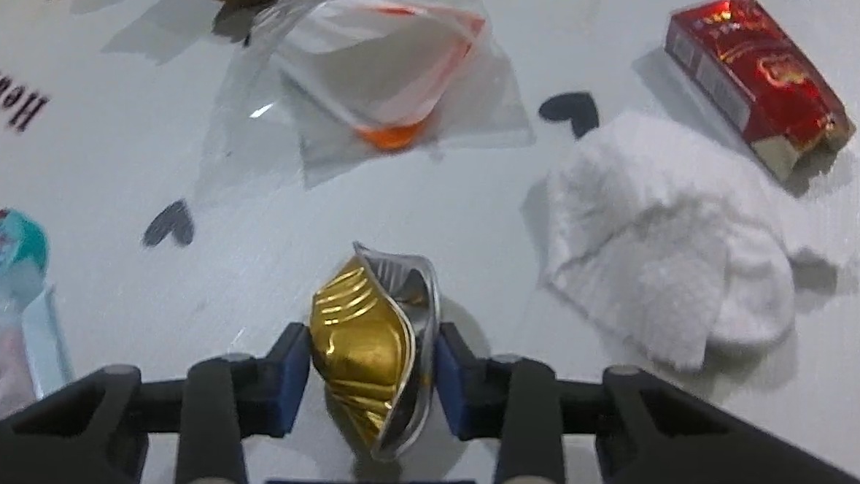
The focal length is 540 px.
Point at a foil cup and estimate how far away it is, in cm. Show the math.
Position in the image: (377, 316)
Endpoints: (363, 443), (381, 252)
Size in the image = sqrt((381 - 363)^2 + (443 - 252)^2) = 192 px
Real size: about 5.2 cm
Distance = focal length * real size / size in the image = 540 * 5.2 / 192 = 14.6 cm
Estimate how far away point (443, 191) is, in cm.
21.2
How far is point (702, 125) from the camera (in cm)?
20.6
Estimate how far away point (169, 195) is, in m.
0.237
